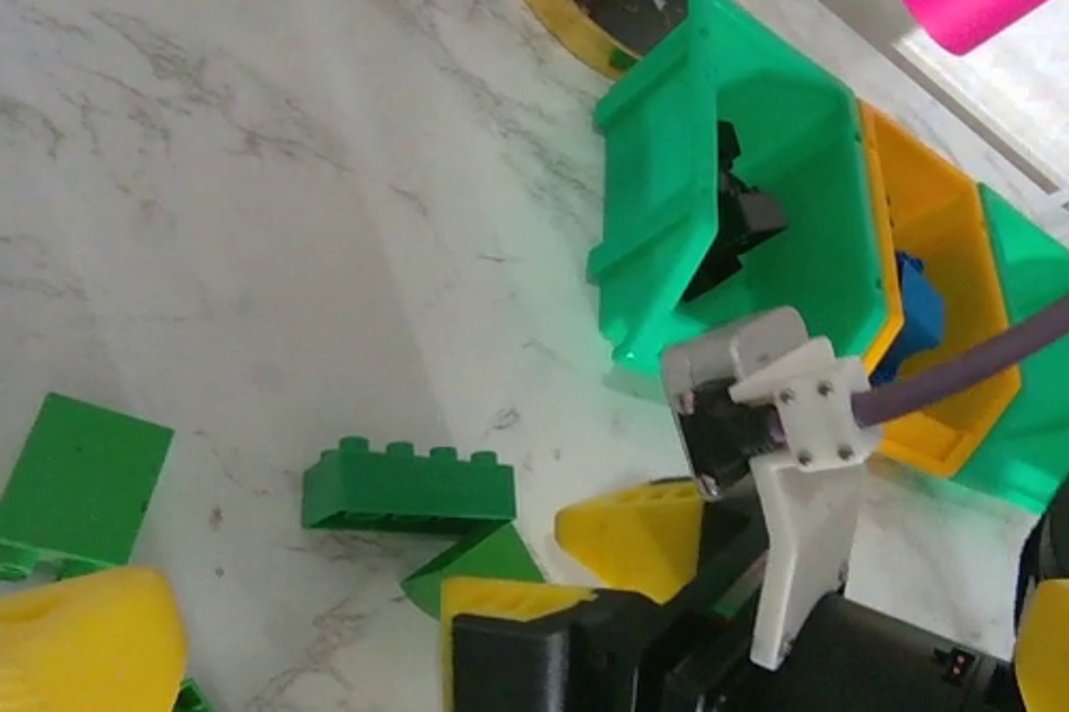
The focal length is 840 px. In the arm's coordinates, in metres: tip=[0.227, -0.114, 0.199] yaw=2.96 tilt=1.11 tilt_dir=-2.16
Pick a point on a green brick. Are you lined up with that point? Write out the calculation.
Green brick: pixel (78, 490)
Going straight down, the gripper lands at: (167, 691)
Error right in the image ≈ -0.038 m
Error up in the image ≈ 0.044 m
Image right, in the arm's axes = (cos(yaw), sin(yaw)) = (cos(2.96), sin(2.96)) = (-0.984, 0.181)
Image up, in the arm's axes = (-sin(yaw), cos(yaw)) = (-0.181, -0.984)
Move = error right × image right + error up × image up = -0.038 × (-0.984, 0.181) + 0.044 × (-0.181, -0.984) = (0.029, -0.050) m
Target = tip + move = (0.227, -0.114) + (0.029, -0.050) = (0.256, -0.164) m
Distance to move = √(0.029² + (-0.050)²) = 0.058 m
Lined up (within 0.02 m)? 0.058 ≥ 0.02, so no
